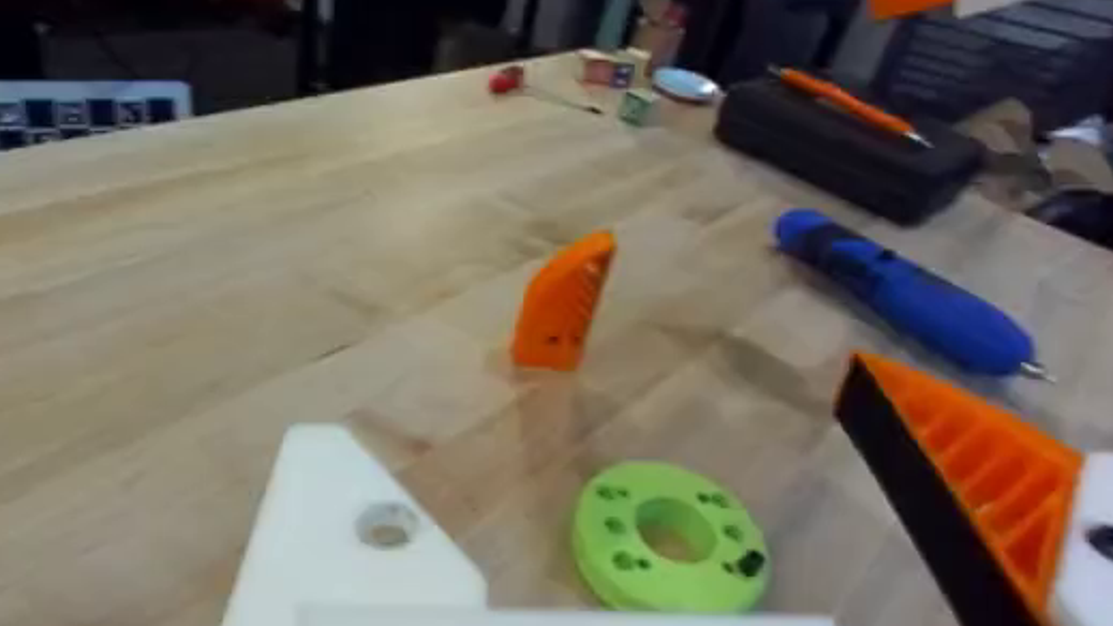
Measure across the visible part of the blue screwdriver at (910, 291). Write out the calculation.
Real size ≈ 4.8 cm
Endpoints: (891, 327), (923, 269)
Size in the image = sqrt((923 - 891)^2 + (327 - 269)^2) = 66 px
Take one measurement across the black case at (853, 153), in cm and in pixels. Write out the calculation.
Real size ≈ 25.3 cm
Endpoints: (716, 113), (961, 186)
Size in the image = sqrt((961 - 716)^2 + (186 - 113)^2) = 256 px
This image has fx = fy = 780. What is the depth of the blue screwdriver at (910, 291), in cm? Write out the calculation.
Depth = focal length * real size / size in the image = 780 * 4.8 / 66 = 56.7 cm
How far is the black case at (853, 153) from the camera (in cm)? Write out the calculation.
Depth = focal length * real size / size in the image = 780 * 25.3 / 256 = 77.1 cm
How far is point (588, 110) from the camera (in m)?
0.86
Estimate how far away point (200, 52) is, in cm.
326.2
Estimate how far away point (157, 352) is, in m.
0.42
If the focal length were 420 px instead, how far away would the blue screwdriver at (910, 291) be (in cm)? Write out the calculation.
Depth = focal length * real size / size in the image = 420 * 4.8 / 66 = 30.5 cm
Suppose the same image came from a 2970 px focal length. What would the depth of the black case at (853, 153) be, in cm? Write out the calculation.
Depth = focal length * real size / size in the image = 2970 * 25.3 / 256 = 293.5 cm
